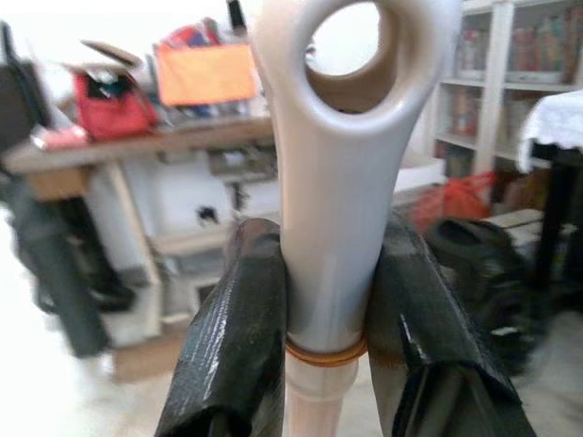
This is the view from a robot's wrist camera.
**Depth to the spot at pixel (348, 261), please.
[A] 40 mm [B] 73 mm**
[B] 73 mm

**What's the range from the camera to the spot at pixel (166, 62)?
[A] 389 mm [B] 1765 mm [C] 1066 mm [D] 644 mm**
[C] 1066 mm

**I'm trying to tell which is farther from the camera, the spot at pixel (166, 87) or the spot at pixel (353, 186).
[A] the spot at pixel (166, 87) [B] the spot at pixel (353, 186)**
[A] the spot at pixel (166, 87)

